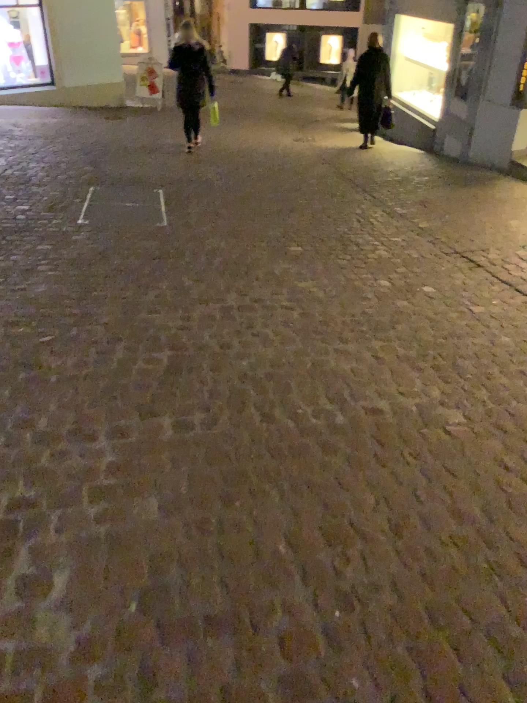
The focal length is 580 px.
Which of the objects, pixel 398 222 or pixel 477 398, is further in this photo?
pixel 398 222

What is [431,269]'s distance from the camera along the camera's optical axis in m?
3.92

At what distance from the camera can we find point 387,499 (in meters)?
1.84

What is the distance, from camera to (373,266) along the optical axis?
3.86m

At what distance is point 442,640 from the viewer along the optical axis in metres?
1.40

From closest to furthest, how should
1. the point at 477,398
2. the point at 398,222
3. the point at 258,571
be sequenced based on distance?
the point at 258,571
the point at 477,398
the point at 398,222

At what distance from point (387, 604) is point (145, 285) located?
2298mm

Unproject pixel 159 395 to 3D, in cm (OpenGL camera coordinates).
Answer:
(-41, -20, -230)

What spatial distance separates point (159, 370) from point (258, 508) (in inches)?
36.0

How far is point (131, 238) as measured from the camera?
13.3ft

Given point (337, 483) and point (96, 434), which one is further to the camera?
point (96, 434)

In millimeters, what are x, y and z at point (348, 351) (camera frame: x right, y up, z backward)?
(406, -36, -2729)

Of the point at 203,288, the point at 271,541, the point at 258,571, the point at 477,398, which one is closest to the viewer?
the point at 258,571

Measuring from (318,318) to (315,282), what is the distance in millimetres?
522

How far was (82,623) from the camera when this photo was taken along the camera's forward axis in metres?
1.38

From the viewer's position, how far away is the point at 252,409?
7.41ft

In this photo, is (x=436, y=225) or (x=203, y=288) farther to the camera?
(x=436, y=225)

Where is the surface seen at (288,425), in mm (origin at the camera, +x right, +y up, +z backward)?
(97, -306, -2174)

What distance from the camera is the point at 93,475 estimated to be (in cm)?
185

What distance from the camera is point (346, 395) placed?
2.39 m

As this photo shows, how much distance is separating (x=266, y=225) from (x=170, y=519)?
3.21m

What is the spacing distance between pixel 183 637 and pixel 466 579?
0.77m

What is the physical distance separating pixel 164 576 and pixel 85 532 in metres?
0.28
